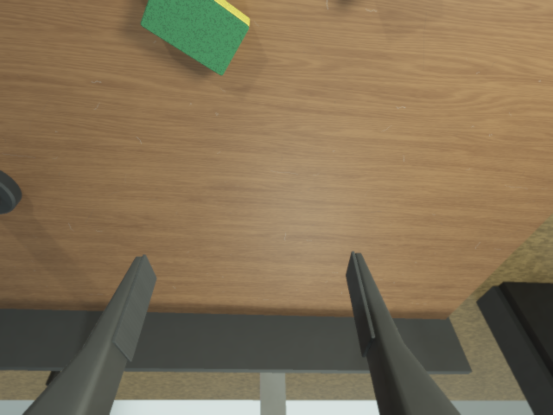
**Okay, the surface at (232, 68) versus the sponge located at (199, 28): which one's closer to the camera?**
The sponge located at (199, 28).

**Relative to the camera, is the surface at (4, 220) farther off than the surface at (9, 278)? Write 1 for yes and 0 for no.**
0

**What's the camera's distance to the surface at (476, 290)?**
226.1 cm.

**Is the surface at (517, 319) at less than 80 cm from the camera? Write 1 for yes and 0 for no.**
0

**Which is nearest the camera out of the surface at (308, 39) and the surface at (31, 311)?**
The surface at (308, 39).

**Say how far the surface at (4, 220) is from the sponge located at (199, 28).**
47.3 cm.

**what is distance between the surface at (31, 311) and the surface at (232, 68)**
73.7 cm.

